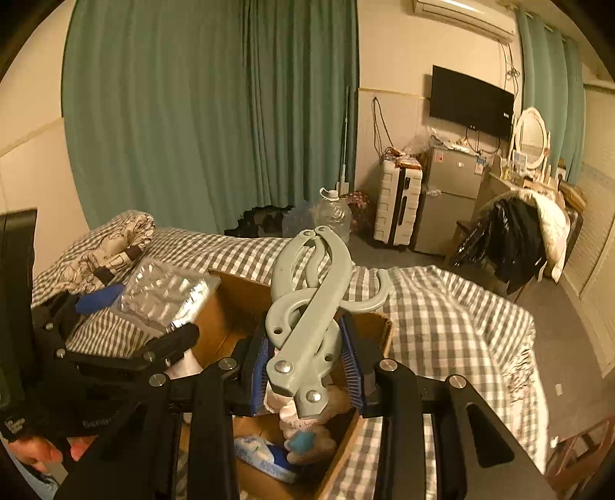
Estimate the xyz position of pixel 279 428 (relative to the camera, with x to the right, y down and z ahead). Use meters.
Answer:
(-0.032, 0.198, 0.223)

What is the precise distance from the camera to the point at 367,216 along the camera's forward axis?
1.72m

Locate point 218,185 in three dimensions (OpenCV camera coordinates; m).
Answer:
(-0.645, -0.525, 1.592)

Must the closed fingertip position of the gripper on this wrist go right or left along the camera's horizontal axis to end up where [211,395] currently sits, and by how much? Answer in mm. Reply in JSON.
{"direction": "left", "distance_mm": 30}

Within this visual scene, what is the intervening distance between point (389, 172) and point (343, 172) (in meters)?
0.63

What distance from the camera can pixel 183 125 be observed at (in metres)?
1.09

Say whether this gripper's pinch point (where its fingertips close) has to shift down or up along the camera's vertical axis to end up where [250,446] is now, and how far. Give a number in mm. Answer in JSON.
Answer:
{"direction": "down", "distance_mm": 147}

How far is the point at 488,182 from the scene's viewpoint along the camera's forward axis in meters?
1.38

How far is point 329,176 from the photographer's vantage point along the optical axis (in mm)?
1993

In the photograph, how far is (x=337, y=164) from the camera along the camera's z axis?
6.273 ft

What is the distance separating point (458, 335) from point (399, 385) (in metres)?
0.21

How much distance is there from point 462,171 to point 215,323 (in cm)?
163.7

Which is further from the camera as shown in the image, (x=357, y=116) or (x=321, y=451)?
(x=357, y=116)

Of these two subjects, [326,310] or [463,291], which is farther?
[463,291]

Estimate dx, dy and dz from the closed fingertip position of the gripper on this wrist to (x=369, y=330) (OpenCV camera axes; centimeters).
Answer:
(5.6, 3.0, 7.6)

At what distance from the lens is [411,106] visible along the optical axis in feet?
4.62

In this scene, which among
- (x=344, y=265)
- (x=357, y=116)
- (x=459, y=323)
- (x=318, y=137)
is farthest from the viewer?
(x=318, y=137)

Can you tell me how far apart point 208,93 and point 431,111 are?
1589 mm

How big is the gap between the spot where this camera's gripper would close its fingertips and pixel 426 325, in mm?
178

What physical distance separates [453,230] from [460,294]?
4.431 ft

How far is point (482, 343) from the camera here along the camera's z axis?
0.662 feet

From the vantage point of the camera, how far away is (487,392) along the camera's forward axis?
0.548 ft

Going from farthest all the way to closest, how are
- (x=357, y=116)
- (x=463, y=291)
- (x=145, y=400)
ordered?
1. (x=357, y=116)
2. (x=463, y=291)
3. (x=145, y=400)

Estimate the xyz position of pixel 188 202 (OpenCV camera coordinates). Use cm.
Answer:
(-72.6, -33.7, 129.6)

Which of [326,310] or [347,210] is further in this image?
[347,210]

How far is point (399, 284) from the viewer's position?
1.033 ft

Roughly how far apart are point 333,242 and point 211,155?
63.51 inches
